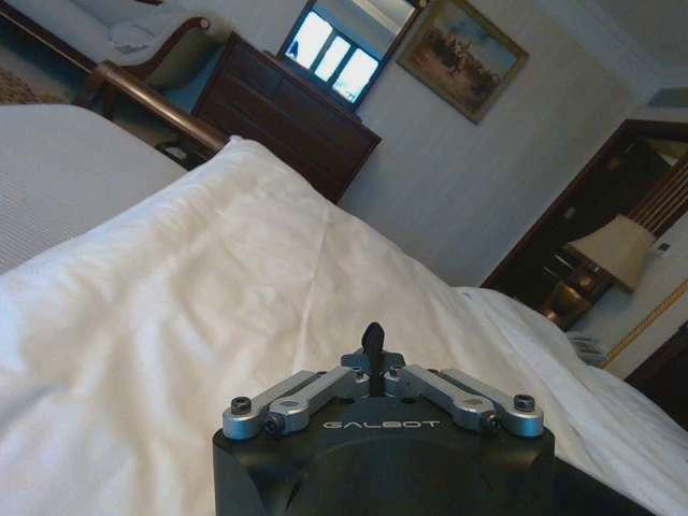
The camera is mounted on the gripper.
Input: What depth would a depth sensor at the camera report for the spot at pixel [356, 276]? (Unit: m) Number only.
Output: 0.96
Input: What depth would a depth sensor at the camera report for the spot at pixel [473, 44]? (Unit: m) Number only.
Output: 3.12
Input: What depth would a depth sensor at the camera report for the spot at pixel [535, 122]? (Unit: m) Number only.
Output: 3.36
